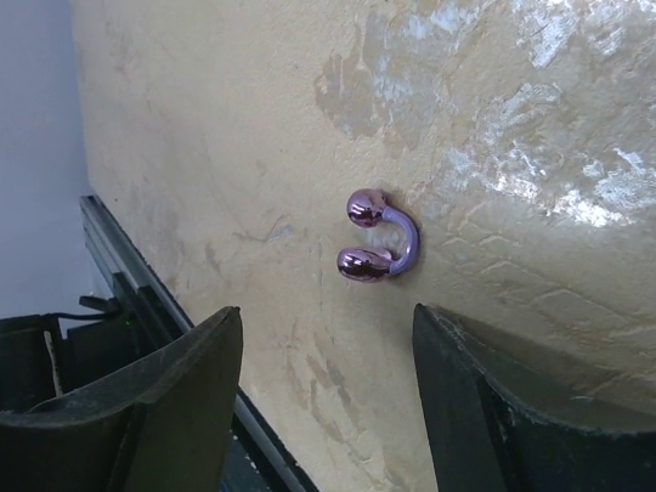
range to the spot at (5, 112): 0.561 m
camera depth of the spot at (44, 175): 0.611 m
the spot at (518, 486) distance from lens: 0.065 m
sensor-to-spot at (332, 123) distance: 0.173 m
